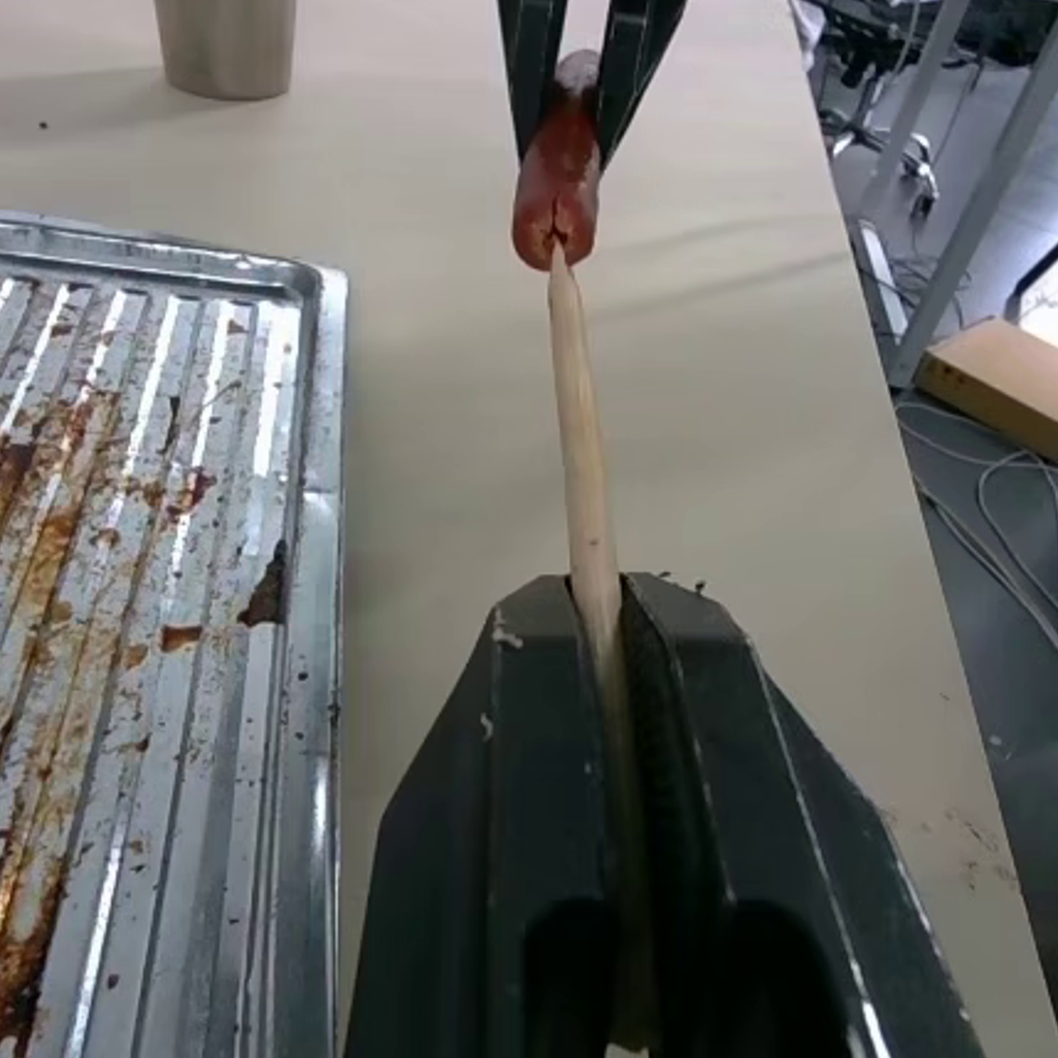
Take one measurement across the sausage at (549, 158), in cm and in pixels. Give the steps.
Real size ≈ 1.4 cm
Opposite edges: (523, 156), (599, 163)
Size in pixels = √((599 − 523)² + (163 − 156)²) = 76 px
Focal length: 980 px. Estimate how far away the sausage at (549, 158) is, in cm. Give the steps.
Depth = focal length × real size ÷ size in pixels = 980 × 1.4 ÷ 76 = 18.1 cm
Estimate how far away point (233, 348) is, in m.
0.234
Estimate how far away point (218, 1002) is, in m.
0.121
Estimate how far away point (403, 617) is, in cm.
17.7
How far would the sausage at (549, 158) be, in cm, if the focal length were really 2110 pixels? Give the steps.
Depth = focal length × real size ÷ size in pixels = 2110 × 1.4 ÷ 76 = 38.9 cm
